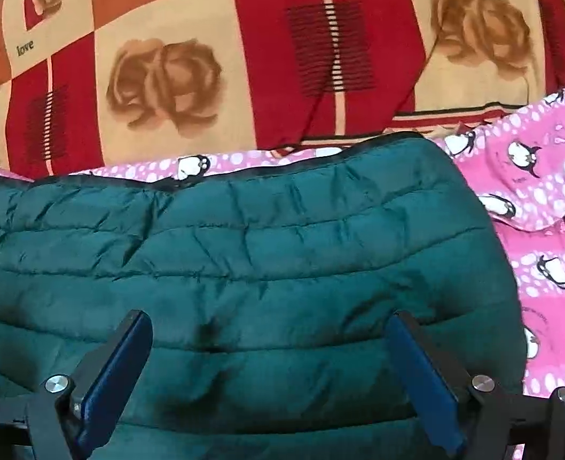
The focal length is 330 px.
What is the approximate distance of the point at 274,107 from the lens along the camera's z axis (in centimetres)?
42.6

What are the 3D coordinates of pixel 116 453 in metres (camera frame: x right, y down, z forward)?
(-0.077, 0.107, 0.116)

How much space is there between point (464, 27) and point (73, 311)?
57.3 centimetres

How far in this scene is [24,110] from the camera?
47.6 cm

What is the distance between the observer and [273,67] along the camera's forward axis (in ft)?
1.352

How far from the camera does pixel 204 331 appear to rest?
155mm

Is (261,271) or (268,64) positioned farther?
(268,64)

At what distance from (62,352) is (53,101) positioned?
0.538 meters

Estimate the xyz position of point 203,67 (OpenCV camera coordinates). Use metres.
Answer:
(-0.110, -0.233, 0.421)

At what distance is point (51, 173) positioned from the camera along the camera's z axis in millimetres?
489

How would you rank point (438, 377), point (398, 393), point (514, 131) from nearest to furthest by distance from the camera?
point (438, 377) < point (398, 393) < point (514, 131)

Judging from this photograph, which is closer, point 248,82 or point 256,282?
point 256,282

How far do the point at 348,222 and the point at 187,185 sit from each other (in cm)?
12.5

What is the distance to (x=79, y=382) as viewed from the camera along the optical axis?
69 mm

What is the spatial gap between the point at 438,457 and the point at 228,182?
8.41 inches

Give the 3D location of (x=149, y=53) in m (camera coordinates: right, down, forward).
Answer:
(-0.200, -0.268, 0.421)

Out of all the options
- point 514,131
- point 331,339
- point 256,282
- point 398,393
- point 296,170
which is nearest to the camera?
point 398,393

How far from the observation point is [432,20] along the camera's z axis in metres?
0.368

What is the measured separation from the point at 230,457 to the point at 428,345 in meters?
0.095

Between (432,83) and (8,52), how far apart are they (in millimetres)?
807

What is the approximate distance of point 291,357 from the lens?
14.6cm

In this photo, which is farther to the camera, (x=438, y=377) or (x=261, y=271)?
(x=261, y=271)

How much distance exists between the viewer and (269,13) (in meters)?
0.389
